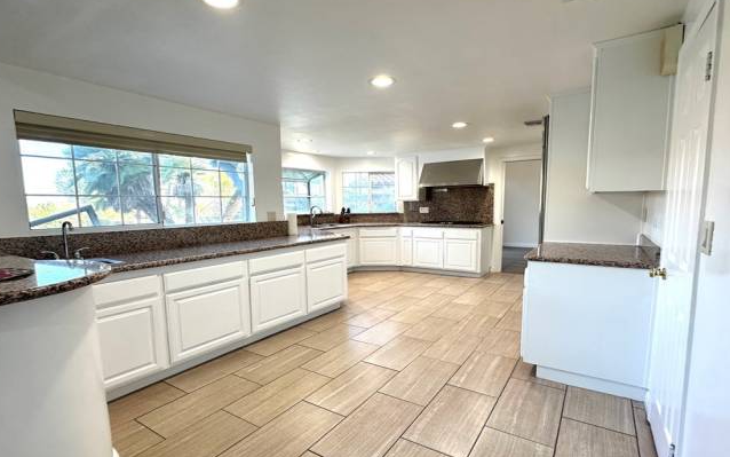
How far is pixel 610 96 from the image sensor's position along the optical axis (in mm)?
2122

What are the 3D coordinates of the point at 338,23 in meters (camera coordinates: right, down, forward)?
(-0.15, -1.05, 1.71)

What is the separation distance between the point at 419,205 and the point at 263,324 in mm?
4082

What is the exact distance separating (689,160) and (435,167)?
4.36 metres

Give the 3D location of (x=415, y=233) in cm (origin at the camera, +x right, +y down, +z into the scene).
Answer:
(84, 8, 569)

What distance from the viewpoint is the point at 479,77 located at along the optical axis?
8.26 ft

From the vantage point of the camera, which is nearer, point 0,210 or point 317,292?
point 0,210

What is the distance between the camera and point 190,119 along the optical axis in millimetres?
2966

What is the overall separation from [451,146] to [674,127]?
3691 mm

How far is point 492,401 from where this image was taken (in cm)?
203

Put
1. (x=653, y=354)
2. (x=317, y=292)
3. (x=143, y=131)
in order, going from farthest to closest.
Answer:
1. (x=317, y=292)
2. (x=143, y=131)
3. (x=653, y=354)

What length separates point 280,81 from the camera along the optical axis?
247 cm

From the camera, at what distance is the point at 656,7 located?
1710mm

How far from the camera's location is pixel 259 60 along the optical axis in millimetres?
2097

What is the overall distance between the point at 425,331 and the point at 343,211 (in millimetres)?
3448

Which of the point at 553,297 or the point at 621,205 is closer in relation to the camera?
the point at 553,297

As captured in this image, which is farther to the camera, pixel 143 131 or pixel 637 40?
pixel 143 131

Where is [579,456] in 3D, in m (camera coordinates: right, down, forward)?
(1.00, 1.07, 1.59)

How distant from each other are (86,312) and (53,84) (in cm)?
190

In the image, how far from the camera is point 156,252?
103 inches

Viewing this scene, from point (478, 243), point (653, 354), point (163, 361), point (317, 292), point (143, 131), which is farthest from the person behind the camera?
point (478, 243)

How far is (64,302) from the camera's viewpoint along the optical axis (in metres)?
1.15

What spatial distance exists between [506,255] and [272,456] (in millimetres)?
6774
